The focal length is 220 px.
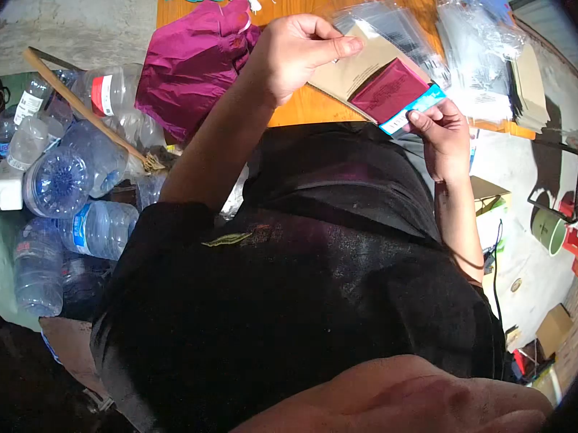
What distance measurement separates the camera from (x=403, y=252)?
0.730 feet

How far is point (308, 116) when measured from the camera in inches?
12.92

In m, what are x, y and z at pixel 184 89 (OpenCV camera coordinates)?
(-0.192, -0.235, 0.328)

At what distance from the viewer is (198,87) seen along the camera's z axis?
0.33 m

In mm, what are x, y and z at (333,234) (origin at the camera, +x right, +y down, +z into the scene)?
(45, 19, 223)

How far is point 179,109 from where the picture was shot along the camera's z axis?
349 mm

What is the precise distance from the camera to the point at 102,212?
0.73 meters

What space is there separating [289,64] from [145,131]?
1.08 meters

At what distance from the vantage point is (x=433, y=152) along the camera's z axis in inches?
9.99

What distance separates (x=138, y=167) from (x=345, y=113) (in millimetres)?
974

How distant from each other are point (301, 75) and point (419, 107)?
17.0 cm

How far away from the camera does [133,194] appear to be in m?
0.93

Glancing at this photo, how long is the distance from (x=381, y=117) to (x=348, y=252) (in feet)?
0.64

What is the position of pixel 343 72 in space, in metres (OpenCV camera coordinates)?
(0.069, -0.175, 0.225)

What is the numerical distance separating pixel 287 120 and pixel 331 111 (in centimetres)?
7.3

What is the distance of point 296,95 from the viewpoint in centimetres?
31.8

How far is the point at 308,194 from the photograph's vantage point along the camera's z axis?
268 millimetres

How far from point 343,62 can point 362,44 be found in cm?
4.5
